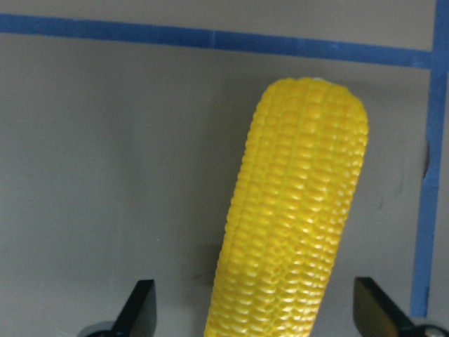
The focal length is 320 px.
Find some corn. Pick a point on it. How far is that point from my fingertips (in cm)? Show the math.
Where the fingertips would meet: pixel (251, 286), depth ≈ 16.0 cm
Corn: pixel (295, 211), depth ≈ 12.4 cm
Forward = object depth − fingertip depth = 12.4 − 16.0 = -3.6 cm
Right of the fingertips ≈ 1.4 cm
Down from the fingertips ≈ -4.2 cm
Total distance = √(forward² + right² + down²) = √((-3.6)² + 1.4² + (-4.2)²) = 5.7 cm
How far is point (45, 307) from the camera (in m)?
0.165
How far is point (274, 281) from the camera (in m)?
0.125
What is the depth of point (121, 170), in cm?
16.6
